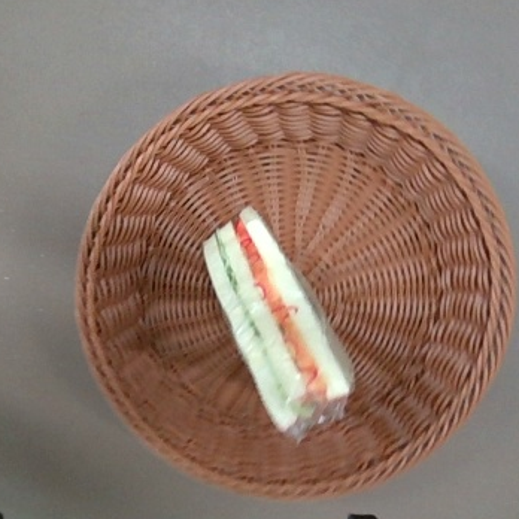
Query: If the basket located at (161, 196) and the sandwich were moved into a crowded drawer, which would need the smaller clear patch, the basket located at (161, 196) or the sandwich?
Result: the sandwich
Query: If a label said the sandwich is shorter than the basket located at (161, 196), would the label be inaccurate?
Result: no
